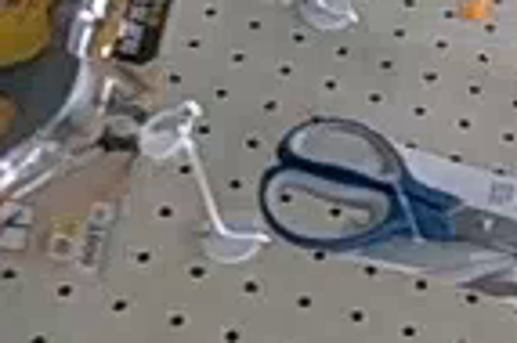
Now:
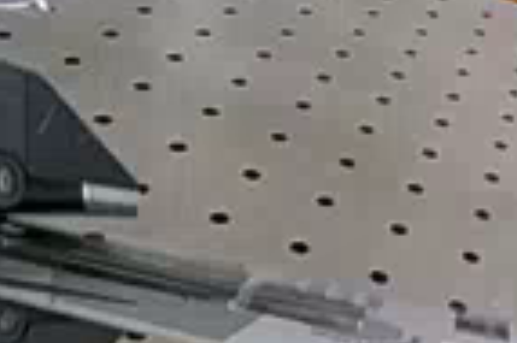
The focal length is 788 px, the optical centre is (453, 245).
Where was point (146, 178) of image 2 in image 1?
[456, 151]
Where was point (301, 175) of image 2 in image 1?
out of view
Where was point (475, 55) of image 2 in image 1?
out of view
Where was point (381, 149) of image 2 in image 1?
out of view
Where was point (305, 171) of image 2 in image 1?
out of view
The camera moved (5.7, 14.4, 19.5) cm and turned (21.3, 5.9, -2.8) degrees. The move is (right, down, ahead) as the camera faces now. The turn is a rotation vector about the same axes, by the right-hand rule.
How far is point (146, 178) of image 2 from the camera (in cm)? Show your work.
Match in image 1: (456, 151)
Lens distortion: small
Without the rotation = (456, 151) rotated by (-21.3, -5.9, 2.8) degrees = (370, 447)
Parallax in y = 447 - 178 = 269 px
Pixels from centre = 447 - 245 = 202 px
Depth = (focal length × move down - pixels from centre × move ahead) / parallax = (788 × 14.4 - 202 × 19.5) / 269 = (11347.2 - 3939) / 269 = 7408.2 / 269 = 27.5 cm
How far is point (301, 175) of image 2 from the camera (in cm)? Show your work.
Match in image 1: out of view, so can't triangulate
Depth by eye ≈ 30.1 cm
